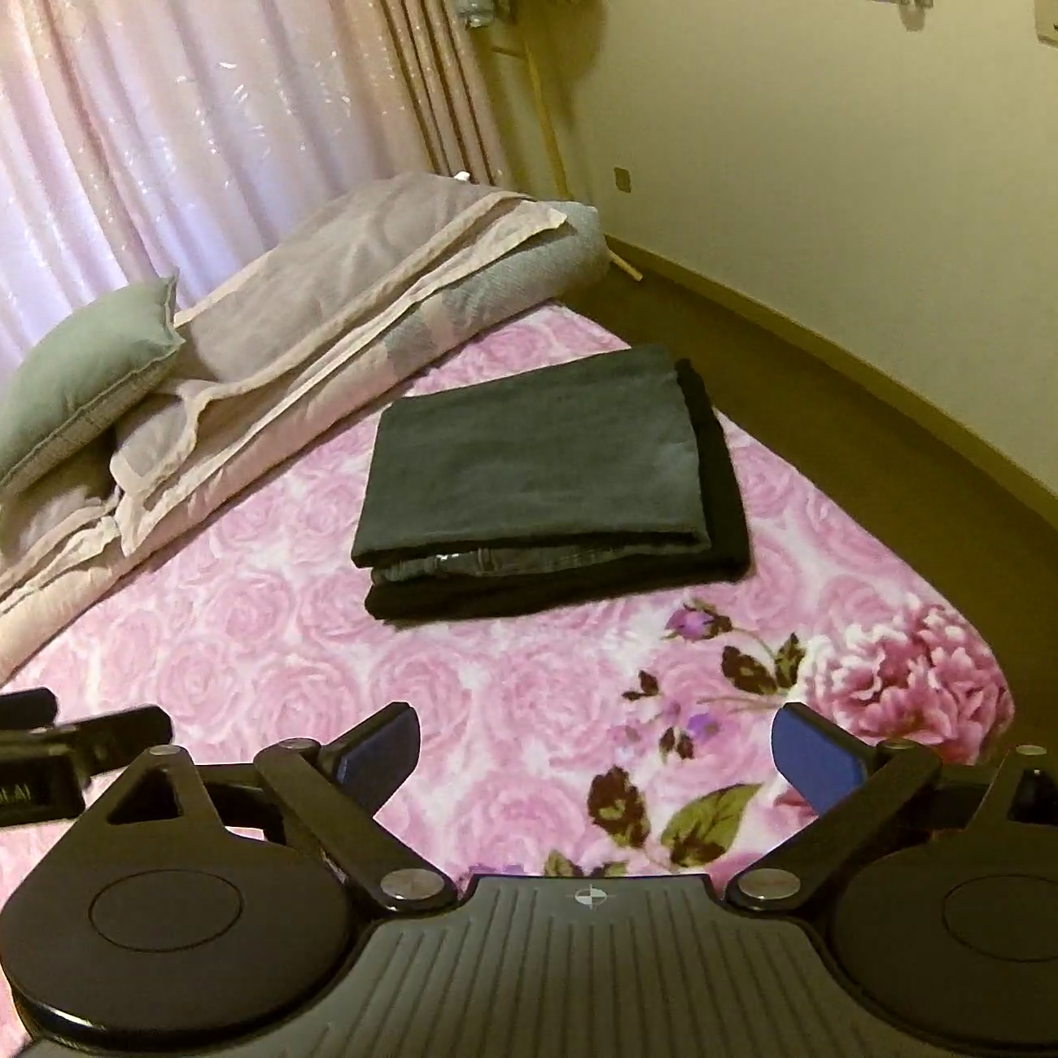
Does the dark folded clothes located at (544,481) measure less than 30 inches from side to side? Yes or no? Yes.
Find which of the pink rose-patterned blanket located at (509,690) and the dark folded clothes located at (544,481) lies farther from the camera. Looks like the dark folded clothes.
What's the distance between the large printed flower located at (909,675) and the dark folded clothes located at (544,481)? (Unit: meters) It comes to 0.410 meters.
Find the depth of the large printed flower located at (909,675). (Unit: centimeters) Somewhere near 46.5 centimeters.
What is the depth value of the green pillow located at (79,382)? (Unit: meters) 0.608 meters.
